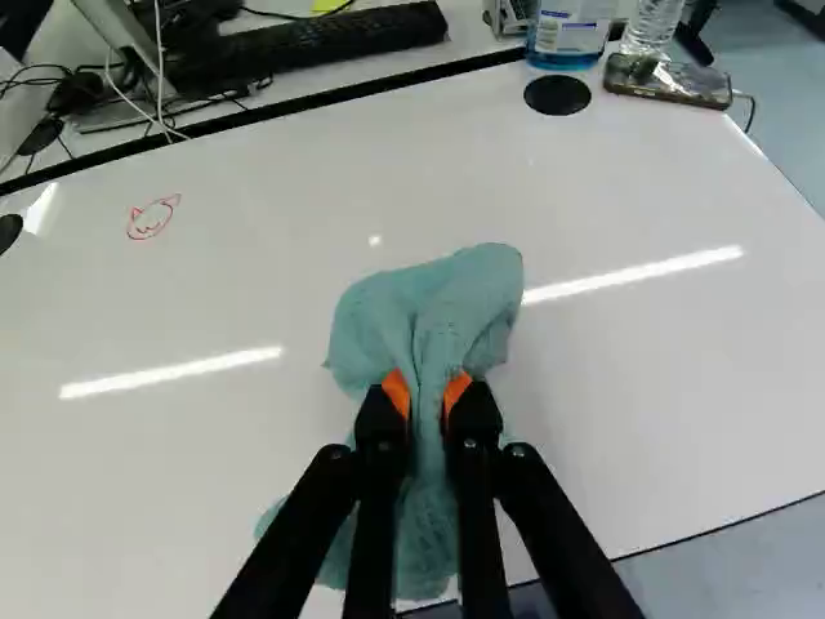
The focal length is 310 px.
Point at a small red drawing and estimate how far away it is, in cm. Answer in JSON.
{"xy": [152, 219], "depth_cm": 39.6}
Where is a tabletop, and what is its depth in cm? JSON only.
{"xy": [258, 295], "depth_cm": 33.3}
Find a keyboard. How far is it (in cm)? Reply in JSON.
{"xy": [310, 49], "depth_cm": 47.3}
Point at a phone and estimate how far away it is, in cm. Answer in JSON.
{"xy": [668, 81], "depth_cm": 39.9}
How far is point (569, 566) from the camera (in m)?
0.09
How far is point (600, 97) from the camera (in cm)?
41.4
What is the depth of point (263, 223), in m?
0.38
